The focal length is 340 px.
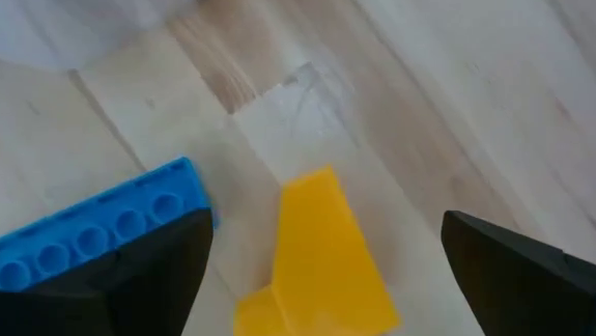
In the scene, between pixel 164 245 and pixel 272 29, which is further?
pixel 272 29

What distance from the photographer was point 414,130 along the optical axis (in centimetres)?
15.5

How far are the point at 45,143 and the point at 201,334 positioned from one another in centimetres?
10.7

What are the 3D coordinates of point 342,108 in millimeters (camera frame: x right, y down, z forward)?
(20, -27, 153)

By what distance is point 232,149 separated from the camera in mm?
150

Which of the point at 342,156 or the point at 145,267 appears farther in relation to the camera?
the point at 342,156

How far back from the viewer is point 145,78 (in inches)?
5.87

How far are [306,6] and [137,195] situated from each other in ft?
0.363

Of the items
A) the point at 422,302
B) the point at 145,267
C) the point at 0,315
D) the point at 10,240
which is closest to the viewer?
the point at 0,315

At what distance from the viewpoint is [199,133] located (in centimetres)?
14.9

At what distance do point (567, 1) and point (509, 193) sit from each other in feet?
0.318

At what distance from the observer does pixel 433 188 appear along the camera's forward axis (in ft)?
0.504

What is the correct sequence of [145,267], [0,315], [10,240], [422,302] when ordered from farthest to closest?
[422,302], [10,240], [145,267], [0,315]

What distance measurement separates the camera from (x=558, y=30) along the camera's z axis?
16.0cm

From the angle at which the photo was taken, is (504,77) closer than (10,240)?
No

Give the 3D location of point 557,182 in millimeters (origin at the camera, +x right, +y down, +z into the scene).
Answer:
(121, 7, 157)

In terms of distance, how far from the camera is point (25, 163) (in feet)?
0.474

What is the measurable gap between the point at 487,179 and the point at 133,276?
15.0 cm

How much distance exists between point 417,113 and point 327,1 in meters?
0.066

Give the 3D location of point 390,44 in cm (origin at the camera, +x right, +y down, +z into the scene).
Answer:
(4.3, -5.7, 15.5)

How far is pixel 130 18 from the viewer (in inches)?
5.82

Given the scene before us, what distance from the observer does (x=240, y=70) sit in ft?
0.497

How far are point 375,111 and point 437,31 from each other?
48 mm
